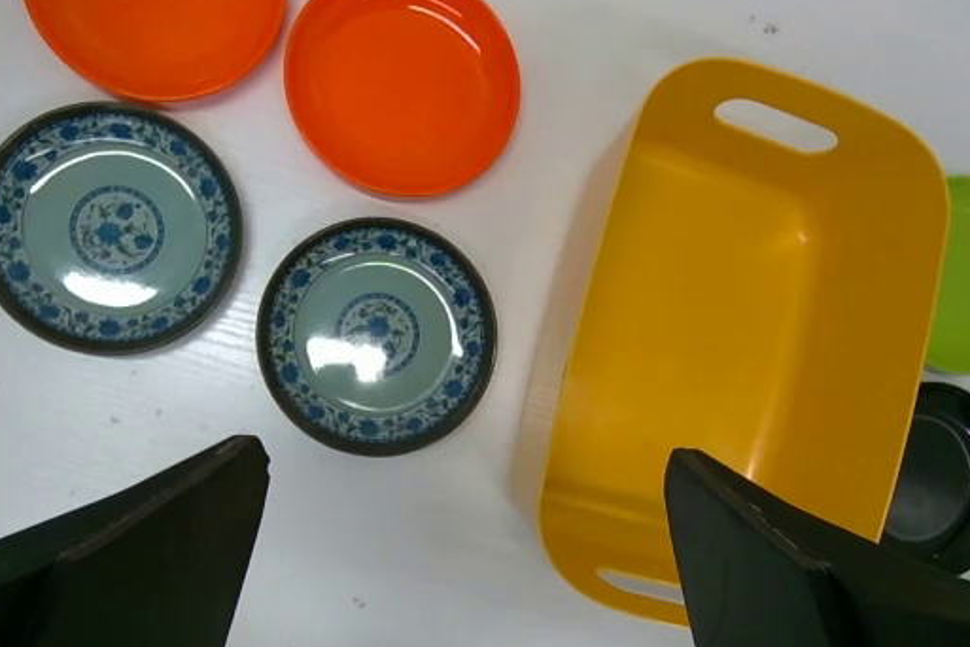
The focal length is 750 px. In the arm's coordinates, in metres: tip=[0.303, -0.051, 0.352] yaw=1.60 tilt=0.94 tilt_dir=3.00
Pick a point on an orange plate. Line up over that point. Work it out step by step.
Orange plate: at (401, 63)
Going straight down, the gripper lands at: (366, 420)
Gap right in the image ~ 0.020 m
Gap up in the image ~ 0.233 m
Image right, in the arm's axes = (cos(yaw), sin(yaw)) = (cos(1.60), sin(1.60)) = (-0.029, 1.000)
Image up, in the arm's axes = (-sin(yaw), cos(yaw)) = (-1.000, -0.029)
Move = gap right * image right + gap up * image up = 0.020 * (-0.029, 1.000) + 0.233 * (-1.000, -0.029) = (-0.234, 0.013) m
New position = tip + move = (0.303, -0.051) + (-0.234, 0.013) = (0.069, -0.038) m
Distance to move = sqrt((-0.234)**2 + 0.013**2) = 0.234 m
Lined up already (within 0.02 m)? 0.234 >= 0.02, so no
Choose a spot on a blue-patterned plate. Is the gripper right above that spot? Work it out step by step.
Blue-patterned plate: at (103, 210)
Going straight down, the gripper lands at: (366, 420)
Gap right in the image ~ -0.159 m
Gap up in the image ~ 0.127 m
Image right, in the arm's axes = (cos(yaw), sin(yaw)) = (cos(1.60), sin(1.60)) = (-0.029, 1.000)
Image up, in the arm's axes = (-sin(yaw), cos(yaw)) = (-1.000, -0.029)
Move = gap right * image right + gap up * image up = -0.159 * (-0.029, 1.000) + 0.127 * (-1.000, -0.029) = (-0.122, -0.163) m
New position = tip + move = (0.303, -0.051) + (-0.122, -0.163) = (0.181, -0.214) m
Distance to move = sqrt((-0.122)**2 + (-0.163)**2) = 0.204 m
Lined up (within 0.02 m)? 0.204 >= 0.02, so no
